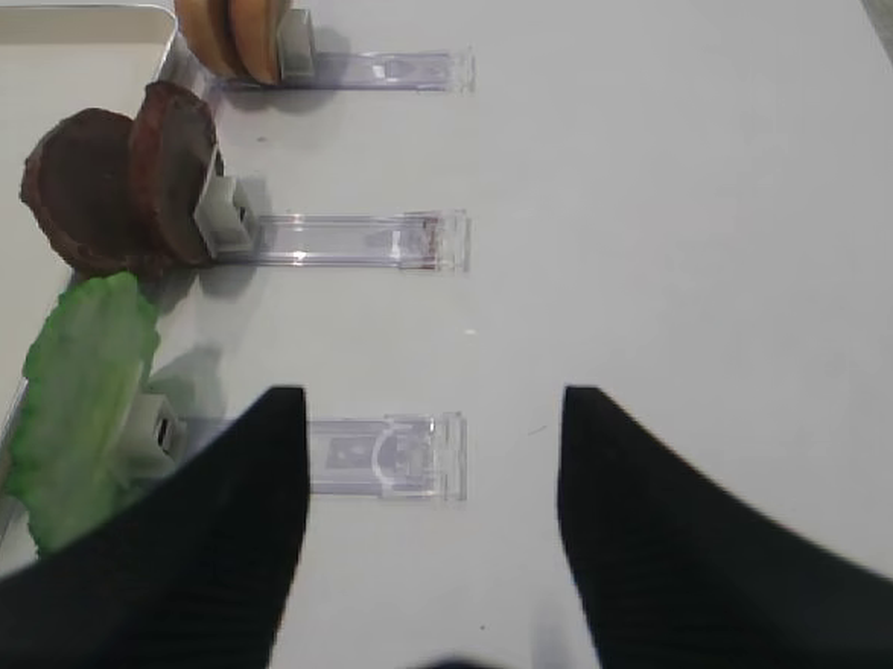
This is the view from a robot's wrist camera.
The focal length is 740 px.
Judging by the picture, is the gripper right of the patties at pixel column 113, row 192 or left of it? right
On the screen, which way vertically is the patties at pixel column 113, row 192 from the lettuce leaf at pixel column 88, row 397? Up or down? up
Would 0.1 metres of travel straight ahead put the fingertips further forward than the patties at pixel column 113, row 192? no
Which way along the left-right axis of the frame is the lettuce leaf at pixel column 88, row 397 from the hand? left
